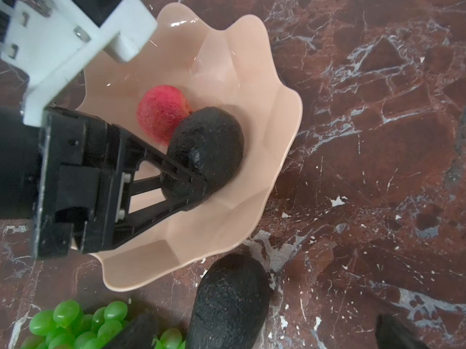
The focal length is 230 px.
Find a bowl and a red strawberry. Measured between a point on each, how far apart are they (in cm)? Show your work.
Bowl: pixel (218, 65), depth ≈ 24.6 cm
Red strawberry: pixel (163, 108), depth ≈ 21.9 cm
Offset across the image ≈ 7.0 cm
Depth offset = 24.6 - 21.9 = 2.7 cm
Distance = √(offset across the image² + depth offset²) = √(7.0² + 2.7²) = 7.5 cm
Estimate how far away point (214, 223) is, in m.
0.20
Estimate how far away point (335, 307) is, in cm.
19.5
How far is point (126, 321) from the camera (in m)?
0.23
